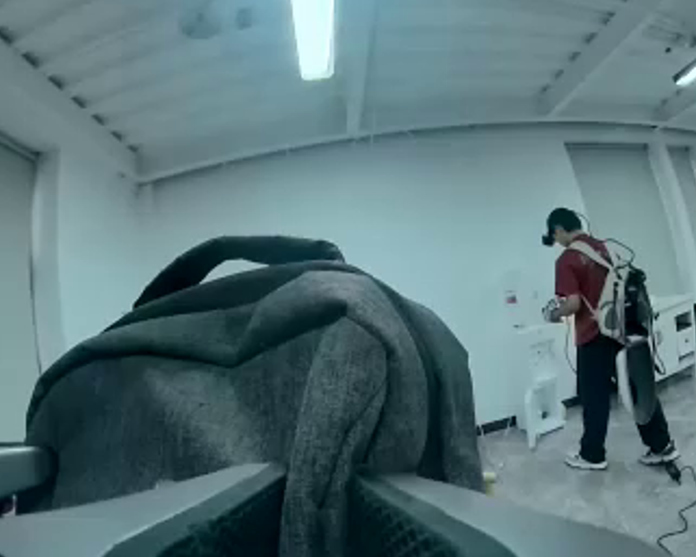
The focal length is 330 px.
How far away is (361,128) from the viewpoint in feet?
10.909

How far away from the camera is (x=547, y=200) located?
3.560m

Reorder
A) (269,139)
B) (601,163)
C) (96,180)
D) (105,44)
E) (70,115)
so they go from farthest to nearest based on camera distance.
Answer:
(601,163) → (269,139) → (96,180) → (70,115) → (105,44)

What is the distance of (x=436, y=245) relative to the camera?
3397mm

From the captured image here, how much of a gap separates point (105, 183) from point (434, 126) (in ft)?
11.165

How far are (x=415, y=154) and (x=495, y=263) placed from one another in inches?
57.26

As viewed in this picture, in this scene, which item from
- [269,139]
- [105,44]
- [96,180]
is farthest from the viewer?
[269,139]

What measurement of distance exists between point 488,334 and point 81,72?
170.39 inches

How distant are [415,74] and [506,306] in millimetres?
2418

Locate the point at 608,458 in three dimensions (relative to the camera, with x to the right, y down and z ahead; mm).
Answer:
(2083, 1364, 2038)

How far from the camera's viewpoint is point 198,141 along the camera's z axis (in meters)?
3.243

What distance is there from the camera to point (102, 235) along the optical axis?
8.409ft

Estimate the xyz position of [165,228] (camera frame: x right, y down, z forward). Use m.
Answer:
(-1.975, -0.570, 3.285)

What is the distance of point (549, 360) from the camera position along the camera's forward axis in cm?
289.2

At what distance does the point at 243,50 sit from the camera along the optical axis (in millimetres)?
2248

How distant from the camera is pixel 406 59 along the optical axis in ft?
8.867

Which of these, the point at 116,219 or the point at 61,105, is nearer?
the point at 61,105

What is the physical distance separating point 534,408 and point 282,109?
148.63 inches

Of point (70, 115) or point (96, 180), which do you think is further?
point (96, 180)

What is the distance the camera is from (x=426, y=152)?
11.680 feet

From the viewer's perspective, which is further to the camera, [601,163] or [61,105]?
[601,163]

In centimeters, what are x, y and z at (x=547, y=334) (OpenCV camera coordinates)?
(192.8, 51.6, 292.9)

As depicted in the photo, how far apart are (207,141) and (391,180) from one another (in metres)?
2.023
